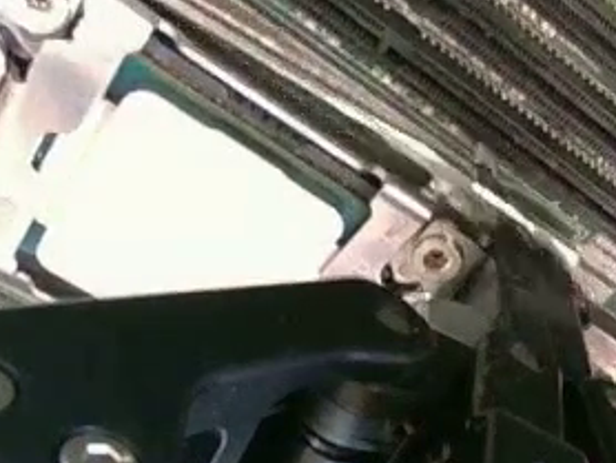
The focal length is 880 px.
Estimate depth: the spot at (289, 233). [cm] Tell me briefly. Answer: Looking through the camera, the spot at (289, 233) is about 15 centimeters away.
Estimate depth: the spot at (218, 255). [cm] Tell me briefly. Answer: Looking through the camera, the spot at (218, 255) is about 15 centimeters away.
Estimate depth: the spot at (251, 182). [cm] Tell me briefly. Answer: Looking through the camera, the spot at (251, 182) is about 14 centimeters away.
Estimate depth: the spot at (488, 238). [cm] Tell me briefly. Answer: Looking through the camera, the spot at (488, 238) is about 15 centimeters away.
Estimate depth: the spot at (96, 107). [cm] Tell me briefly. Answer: Looking through the camera, the spot at (96, 107) is about 14 centimeters away.
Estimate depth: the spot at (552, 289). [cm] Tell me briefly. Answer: Looking through the camera, the spot at (552, 289) is about 14 centimeters away.
